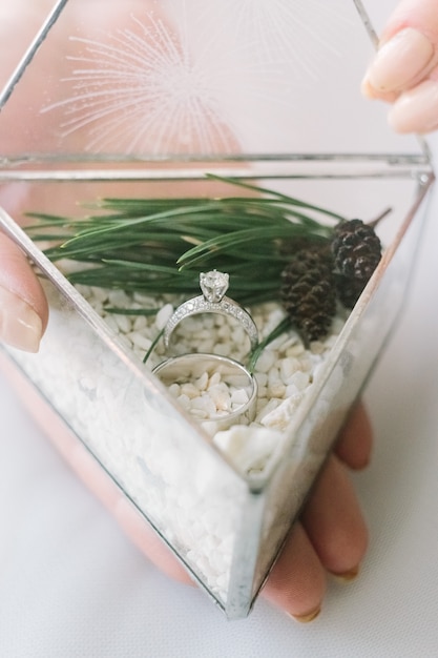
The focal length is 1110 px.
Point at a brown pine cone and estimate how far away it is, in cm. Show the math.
Position in the image: (310, 292)
Endpoints: (308, 249), (312, 340)
Size in the image = √((312 - 308)² + (340 - 249)²) = 91 px
Actual size ≈ 2.0 cm
Depth = focal length × actual size / size in the image = 1110 × 2.0 / 91 = 24.4 cm
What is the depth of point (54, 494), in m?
0.27
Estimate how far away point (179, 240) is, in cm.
24.7
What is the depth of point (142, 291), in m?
0.25
